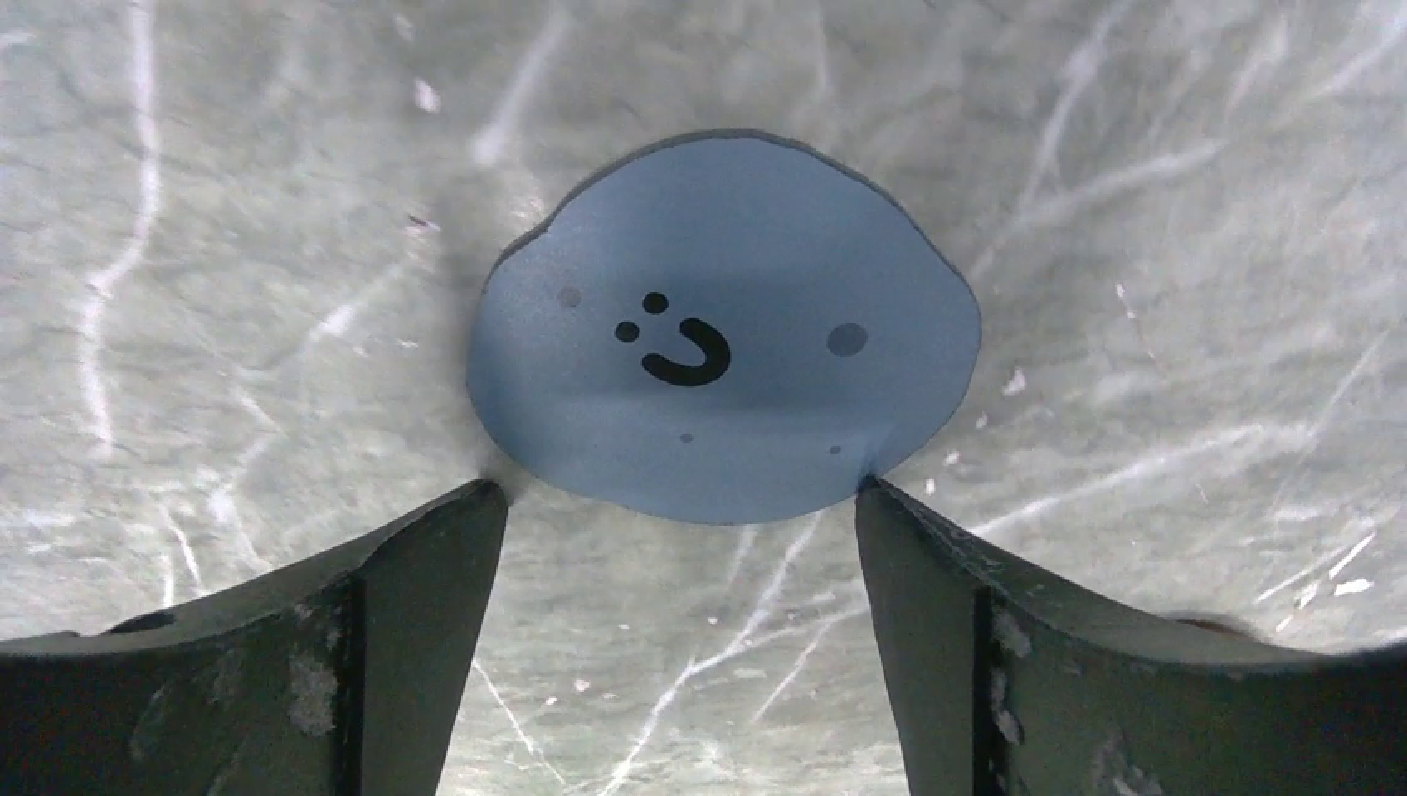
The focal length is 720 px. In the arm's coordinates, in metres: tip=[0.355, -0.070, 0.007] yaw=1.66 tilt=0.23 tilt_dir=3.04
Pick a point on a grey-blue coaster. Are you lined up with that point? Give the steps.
Grey-blue coaster: pixel (724, 334)
Spot straight below the gripper: (672, 486)
Gap right in the image ≈ 0.010 m
Gap up in the image ≈ 0.039 m
Image right, in the arm's axes = (cos(yaw), sin(yaw)) = (cos(1.66), sin(1.66)) = (-0.089, 0.996)
Image up, in the arm's axes = (-sin(yaw), cos(yaw)) = (-0.996, -0.089)
Move = gap right × image right + gap up × image up = 0.010 × (-0.089, 0.996) + 0.039 × (-0.996, -0.089) = (-0.040, 0.006) m
Goal = tip + move = (0.355, -0.070) + (-0.040, 0.006) = (0.315, -0.064) m
Distance to move = √((-0.040)² + 0.006²) = 0.040 m
Lined up (within 0.02 m)? 0.040 ≥ 0.02, so no
